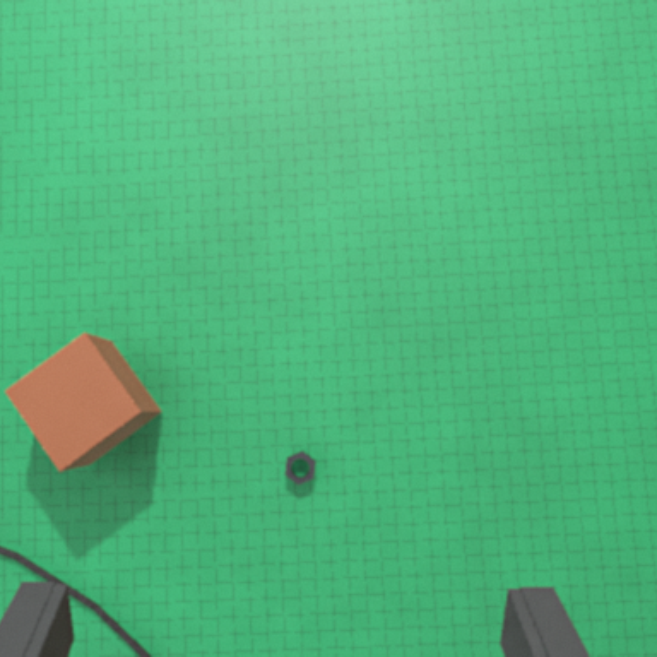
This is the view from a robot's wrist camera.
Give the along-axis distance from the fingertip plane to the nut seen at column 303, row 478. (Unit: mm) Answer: About 251 mm
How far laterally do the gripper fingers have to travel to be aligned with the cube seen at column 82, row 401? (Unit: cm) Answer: Left 10.6 cm
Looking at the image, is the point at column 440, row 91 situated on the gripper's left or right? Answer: Right
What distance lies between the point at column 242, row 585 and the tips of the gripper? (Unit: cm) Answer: About 30.4 cm
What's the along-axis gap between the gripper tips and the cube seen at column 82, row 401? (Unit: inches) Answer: About 9.3 in
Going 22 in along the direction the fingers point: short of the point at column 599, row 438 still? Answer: No
